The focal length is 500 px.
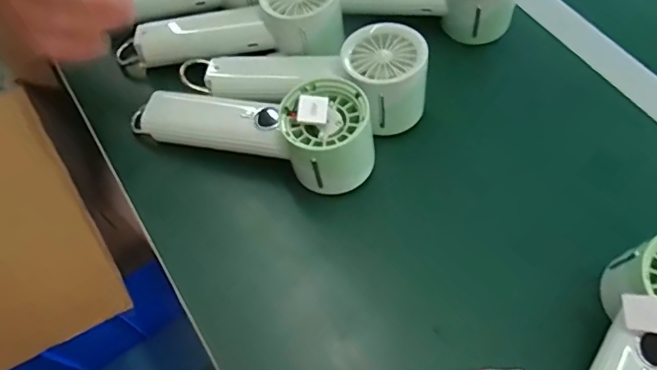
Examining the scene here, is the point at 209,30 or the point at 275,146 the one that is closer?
the point at 275,146

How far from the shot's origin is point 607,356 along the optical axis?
29.9cm

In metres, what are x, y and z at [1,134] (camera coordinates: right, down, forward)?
(-0.291, -0.045, 0.448)

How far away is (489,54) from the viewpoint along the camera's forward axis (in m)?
0.453

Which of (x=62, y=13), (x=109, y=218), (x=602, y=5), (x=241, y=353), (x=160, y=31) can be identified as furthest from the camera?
(x=602, y=5)

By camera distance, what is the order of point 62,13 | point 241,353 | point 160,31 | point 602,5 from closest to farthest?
point 62,13 < point 241,353 < point 160,31 < point 602,5

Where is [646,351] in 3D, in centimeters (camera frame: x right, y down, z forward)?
(18.2, 9.5, 28.8)

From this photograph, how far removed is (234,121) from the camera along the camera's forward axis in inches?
14.68

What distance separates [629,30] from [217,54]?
119.5 centimetres

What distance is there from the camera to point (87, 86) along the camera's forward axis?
43.2 centimetres

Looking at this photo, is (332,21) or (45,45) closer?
(45,45)

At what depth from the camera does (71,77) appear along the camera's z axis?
421 millimetres

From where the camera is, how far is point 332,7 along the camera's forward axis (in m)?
0.394

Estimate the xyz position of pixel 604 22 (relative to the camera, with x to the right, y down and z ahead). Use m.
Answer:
(0.697, -0.412, 1.270)

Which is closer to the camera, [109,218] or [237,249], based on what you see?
[237,249]

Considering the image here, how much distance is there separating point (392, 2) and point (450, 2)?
5.0cm

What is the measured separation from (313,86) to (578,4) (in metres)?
1.194

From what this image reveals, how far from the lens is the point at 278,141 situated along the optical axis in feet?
1.192

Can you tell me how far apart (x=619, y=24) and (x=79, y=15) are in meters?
1.304

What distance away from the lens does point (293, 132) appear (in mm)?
351

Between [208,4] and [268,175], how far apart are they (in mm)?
171

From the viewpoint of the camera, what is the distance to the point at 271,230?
39.4 cm

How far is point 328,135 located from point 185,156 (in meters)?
0.134
